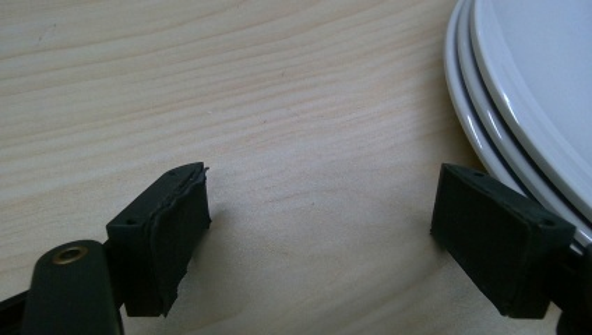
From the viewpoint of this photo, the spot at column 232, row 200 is 4.3 in away.
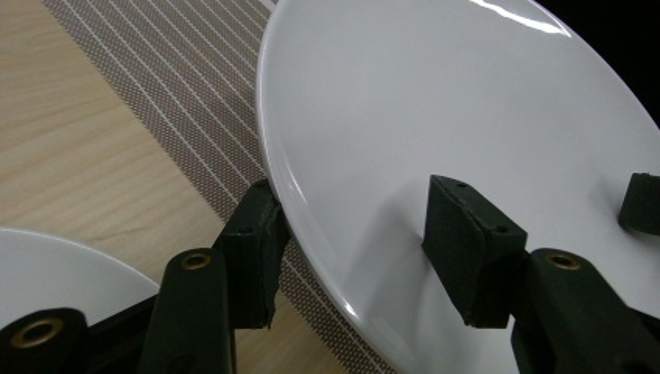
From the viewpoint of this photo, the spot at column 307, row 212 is 3.4 in away.
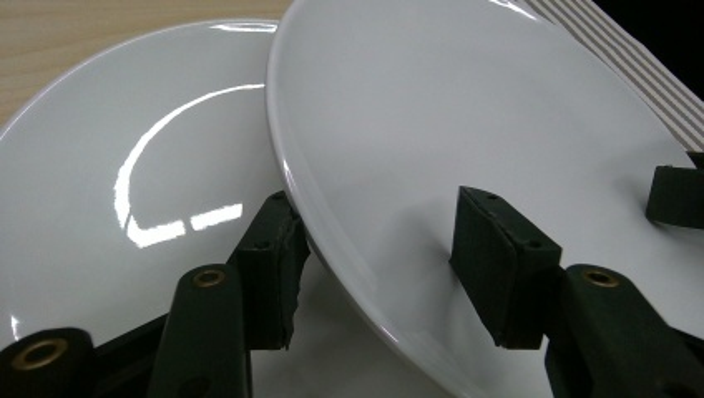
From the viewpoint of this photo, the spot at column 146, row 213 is 4.9 in away.
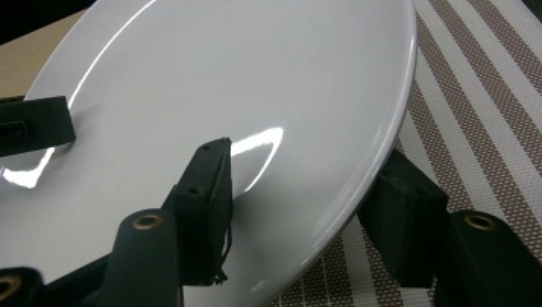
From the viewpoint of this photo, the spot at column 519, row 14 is 8.7 in away.
